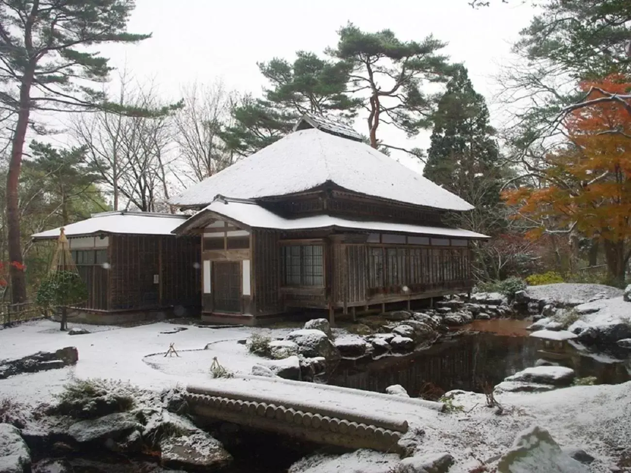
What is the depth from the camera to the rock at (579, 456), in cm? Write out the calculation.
Edge pixels: (566, 448), (592, 462)
True span across the view ≈ 28.1 cm
Apparent span = √((592 − 566)² + (462 − 448)²) = 30 px
Focal length ≈ 490 px
Depth = focal length × true span / apparent span = 490 × 28.1 / 30 = 459.0 cm
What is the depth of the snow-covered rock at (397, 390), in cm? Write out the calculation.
Edge pixels: (385, 389), (407, 393)
True span across the view ≈ 37.5 cm
Apparent span = √((407 − 385)² + (393 − 389)²) = 22 px
Depth = focal length × true span / apparent span = 490 × 37.5 / 22 = 835.2 cm
